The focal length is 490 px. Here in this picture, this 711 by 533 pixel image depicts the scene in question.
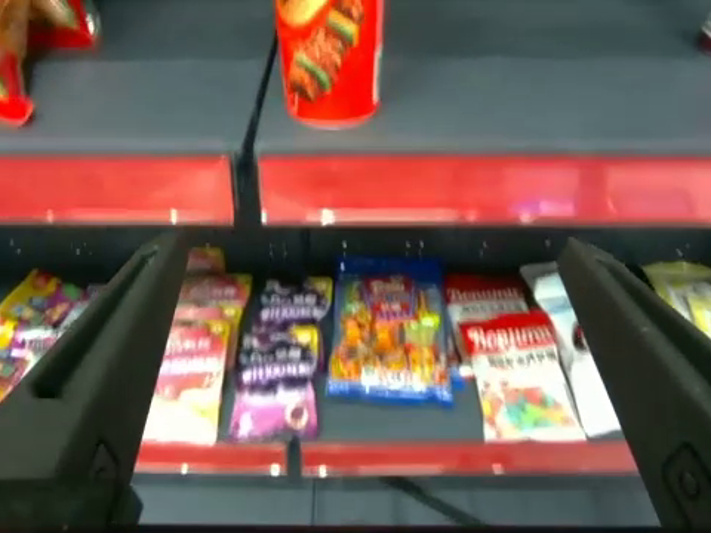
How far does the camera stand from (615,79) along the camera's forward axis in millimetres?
373

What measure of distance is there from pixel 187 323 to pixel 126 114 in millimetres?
385

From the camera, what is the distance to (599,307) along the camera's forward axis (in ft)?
0.36

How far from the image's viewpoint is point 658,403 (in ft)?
0.29

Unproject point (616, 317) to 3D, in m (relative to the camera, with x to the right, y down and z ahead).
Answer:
(0.055, 0.011, 0.104)

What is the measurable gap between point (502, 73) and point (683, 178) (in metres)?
0.15

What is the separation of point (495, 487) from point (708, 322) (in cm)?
47.9

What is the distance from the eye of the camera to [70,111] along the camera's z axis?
13.21 inches

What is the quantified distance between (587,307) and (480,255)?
26.49 inches

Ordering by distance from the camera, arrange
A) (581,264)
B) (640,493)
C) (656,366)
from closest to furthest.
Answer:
(656,366) < (581,264) < (640,493)

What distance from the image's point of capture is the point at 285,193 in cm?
29.7

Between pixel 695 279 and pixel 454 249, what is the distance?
377 mm

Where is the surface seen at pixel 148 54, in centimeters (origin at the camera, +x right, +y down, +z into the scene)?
(-17.4, -17.9, 40.7)

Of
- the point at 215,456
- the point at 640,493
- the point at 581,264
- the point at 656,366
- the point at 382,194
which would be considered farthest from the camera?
the point at 640,493

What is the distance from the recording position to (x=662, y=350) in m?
0.09

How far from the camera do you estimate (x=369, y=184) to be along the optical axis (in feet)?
0.97

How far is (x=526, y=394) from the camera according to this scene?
24.08 inches

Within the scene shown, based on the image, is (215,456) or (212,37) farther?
(215,456)

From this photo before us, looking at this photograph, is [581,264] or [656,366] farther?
[581,264]

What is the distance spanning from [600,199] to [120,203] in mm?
298

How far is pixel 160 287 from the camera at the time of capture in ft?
0.36

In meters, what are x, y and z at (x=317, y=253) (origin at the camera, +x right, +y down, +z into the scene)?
(-0.058, -0.018, 0.753)

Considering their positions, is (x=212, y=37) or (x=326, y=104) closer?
(x=326, y=104)
